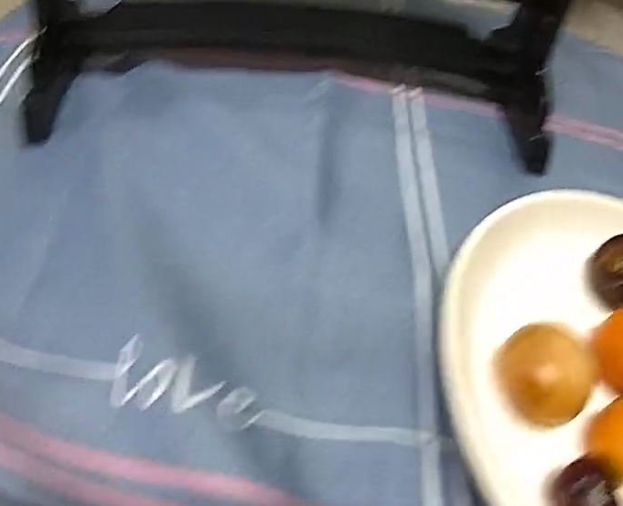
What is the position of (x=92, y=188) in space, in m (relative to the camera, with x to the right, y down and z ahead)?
(-0.121, -0.040, 0.300)

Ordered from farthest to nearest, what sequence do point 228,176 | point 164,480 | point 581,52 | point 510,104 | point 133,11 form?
point 581,52 → point 510,104 → point 133,11 → point 228,176 → point 164,480

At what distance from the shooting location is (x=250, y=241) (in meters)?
0.282

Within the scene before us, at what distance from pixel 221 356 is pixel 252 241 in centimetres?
7.0

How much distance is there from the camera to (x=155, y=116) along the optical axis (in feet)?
1.149

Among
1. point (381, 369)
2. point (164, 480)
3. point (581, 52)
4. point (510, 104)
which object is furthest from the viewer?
point (581, 52)

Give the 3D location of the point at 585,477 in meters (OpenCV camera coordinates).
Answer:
(0.108, 0.081, 0.186)

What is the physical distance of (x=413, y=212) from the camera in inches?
12.45

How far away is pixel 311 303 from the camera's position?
261 millimetres

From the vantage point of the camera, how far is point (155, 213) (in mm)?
289

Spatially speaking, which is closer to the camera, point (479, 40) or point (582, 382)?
point (582, 382)

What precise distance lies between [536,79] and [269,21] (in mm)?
190

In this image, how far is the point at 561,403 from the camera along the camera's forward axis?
0.211m

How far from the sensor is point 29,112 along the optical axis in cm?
32.4

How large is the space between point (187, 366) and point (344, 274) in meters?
0.091

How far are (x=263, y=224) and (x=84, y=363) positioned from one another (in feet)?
0.379

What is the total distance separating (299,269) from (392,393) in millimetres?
77

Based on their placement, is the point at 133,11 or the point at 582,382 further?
the point at 133,11

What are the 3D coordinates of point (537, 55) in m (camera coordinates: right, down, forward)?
(0.162, -0.150, 0.369)

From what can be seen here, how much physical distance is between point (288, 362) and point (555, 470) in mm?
126

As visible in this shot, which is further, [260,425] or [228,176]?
[228,176]

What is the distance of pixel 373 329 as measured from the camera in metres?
0.255

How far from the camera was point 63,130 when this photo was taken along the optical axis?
33.9 centimetres
